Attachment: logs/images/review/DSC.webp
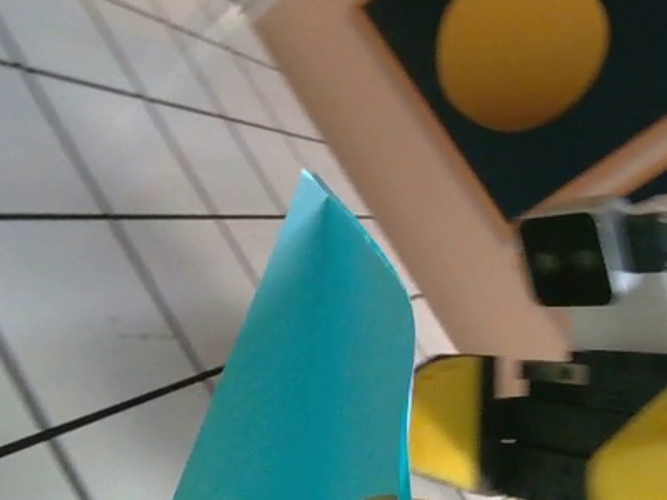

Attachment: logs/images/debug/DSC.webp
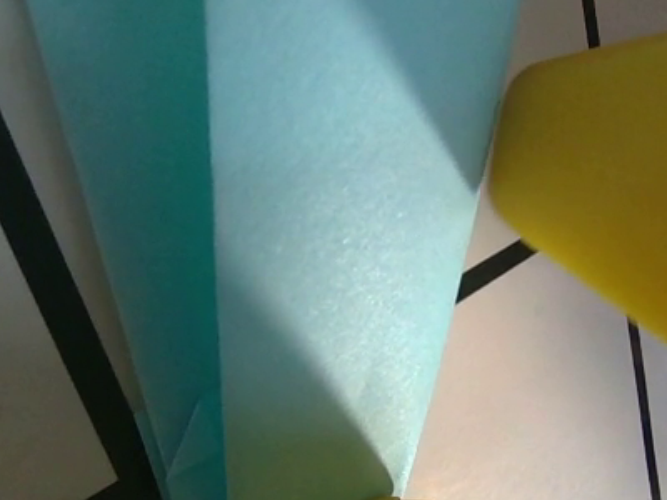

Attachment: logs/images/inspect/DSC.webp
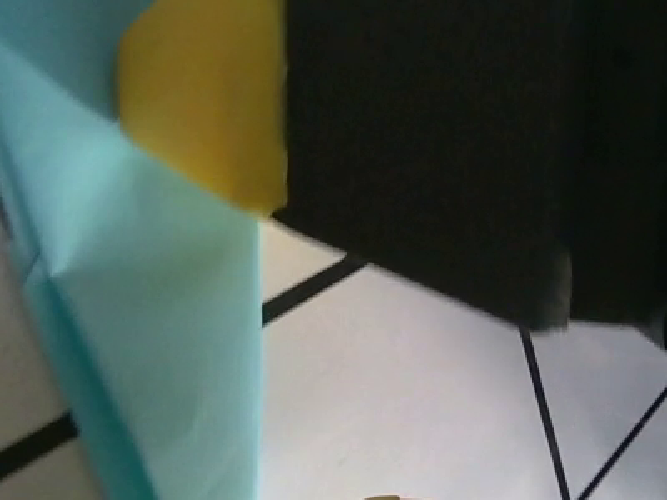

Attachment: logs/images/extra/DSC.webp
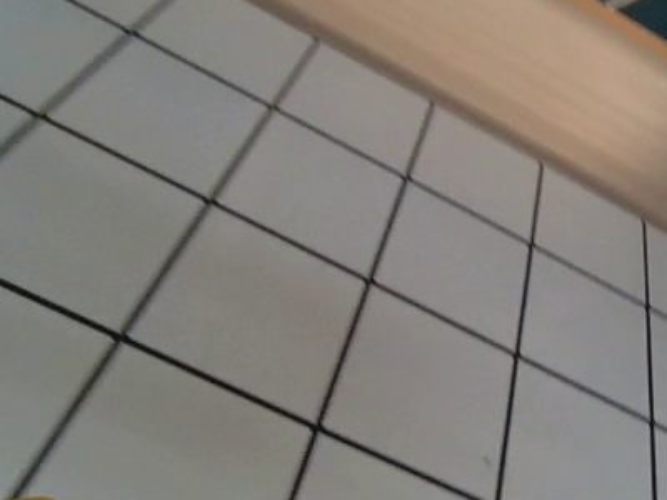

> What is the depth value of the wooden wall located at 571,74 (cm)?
50.5 centimeters
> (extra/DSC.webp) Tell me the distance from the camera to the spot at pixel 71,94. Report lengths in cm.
38.6 centimeters
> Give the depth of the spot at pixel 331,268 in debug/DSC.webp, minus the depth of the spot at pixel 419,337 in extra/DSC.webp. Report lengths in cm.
-30.5 centimeters
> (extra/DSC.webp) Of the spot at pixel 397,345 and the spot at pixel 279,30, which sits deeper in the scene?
The spot at pixel 279,30
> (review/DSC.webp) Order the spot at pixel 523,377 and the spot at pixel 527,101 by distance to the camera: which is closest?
The spot at pixel 523,377
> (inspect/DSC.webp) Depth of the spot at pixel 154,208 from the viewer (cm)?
10.7 centimeters
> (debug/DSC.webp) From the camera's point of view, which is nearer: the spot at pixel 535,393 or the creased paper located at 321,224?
The creased paper located at 321,224
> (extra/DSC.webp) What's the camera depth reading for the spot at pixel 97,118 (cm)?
38.2 centimeters
